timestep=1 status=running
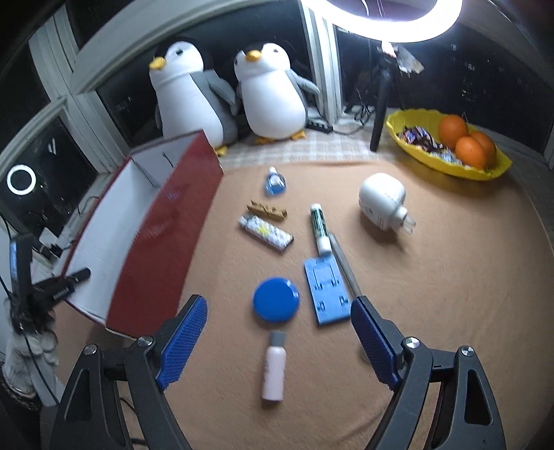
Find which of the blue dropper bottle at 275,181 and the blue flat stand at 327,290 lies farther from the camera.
the blue dropper bottle
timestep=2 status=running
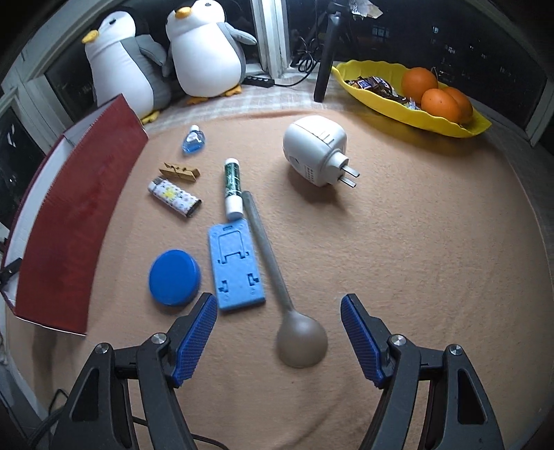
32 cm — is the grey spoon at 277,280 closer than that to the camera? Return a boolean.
true
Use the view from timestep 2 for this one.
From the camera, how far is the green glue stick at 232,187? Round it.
19 cm
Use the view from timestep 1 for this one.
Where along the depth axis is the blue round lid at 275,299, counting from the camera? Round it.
22 cm
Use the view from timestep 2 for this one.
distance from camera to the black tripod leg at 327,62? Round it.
23 cm
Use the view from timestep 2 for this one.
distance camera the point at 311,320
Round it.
15 cm
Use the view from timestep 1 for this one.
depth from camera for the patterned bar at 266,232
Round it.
27 cm
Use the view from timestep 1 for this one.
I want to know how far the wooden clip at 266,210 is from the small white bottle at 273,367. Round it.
20 cm
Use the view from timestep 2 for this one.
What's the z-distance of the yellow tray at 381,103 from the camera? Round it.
21 cm
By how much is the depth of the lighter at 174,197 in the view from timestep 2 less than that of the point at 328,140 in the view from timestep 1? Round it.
18 cm
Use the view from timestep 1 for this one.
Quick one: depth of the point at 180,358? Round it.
8 cm
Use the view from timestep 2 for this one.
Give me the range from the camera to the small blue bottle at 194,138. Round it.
23 cm
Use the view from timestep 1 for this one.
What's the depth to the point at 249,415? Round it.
16 cm
